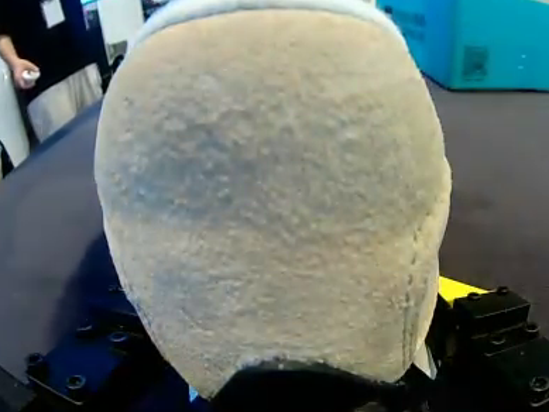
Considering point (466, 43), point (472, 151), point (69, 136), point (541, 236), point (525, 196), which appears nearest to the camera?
point (541, 236)

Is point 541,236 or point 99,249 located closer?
point 541,236

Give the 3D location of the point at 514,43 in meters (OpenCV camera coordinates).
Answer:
(0.311, -0.206, 0.248)

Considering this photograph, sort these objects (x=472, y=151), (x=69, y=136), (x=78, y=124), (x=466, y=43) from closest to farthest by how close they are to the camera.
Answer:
(x=472, y=151) < (x=466, y=43) < (x=69, y=136) < (x=78, y=124)

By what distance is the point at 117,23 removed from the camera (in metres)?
2.765

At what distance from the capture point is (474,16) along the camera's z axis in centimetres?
23.8

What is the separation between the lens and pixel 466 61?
27.9 cm

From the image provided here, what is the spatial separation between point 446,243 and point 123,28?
4111 mm

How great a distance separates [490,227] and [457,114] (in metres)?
0.170

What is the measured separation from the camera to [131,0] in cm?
293.9

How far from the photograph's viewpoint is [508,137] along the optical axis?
0.207 metres

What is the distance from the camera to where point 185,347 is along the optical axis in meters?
0.060

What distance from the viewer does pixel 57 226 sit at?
0.666 feet

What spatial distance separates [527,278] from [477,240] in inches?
1.46

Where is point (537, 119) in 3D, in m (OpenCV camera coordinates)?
(0.293, -0.088, 0.225)

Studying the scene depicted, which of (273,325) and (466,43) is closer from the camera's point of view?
(273,325)

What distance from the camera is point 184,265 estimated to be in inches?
2.16

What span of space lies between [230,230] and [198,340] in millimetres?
28

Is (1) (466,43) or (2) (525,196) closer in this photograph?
(2) (525,196)

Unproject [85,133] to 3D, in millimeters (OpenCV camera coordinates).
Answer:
(-295, -100, 381)

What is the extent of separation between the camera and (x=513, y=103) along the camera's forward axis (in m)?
0.260

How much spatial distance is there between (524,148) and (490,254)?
0.142 m

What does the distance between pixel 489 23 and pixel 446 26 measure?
5.9cm
